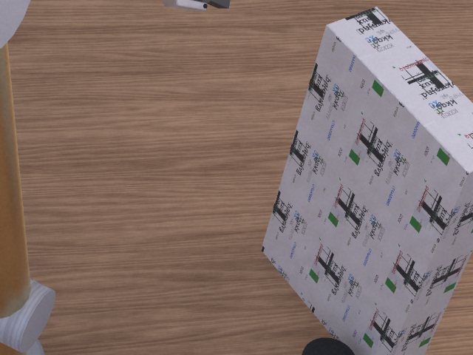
lens-to-surface at (52, 327) distance: 1.30m.
estimated 3D distance, the surface at (453, 105) to the surface at (372, 129): 0.07m.
depth reading for the surface at (372, 129): 1.18m.
depth to the surface at (312, 267): 1.34m.
